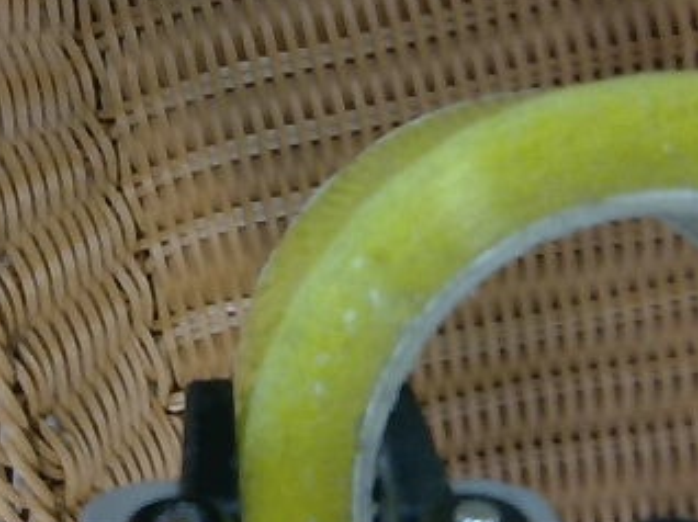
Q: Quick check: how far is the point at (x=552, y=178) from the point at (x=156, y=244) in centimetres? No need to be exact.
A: 15
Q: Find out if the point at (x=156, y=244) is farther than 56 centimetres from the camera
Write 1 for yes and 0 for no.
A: 0
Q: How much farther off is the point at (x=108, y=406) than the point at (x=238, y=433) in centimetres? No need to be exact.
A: 11
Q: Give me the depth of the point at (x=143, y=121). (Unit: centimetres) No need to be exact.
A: 26
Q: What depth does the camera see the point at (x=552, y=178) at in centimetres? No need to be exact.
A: 14
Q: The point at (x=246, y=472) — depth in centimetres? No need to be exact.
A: 13
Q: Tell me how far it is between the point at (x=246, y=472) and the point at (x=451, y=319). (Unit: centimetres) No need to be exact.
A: 16
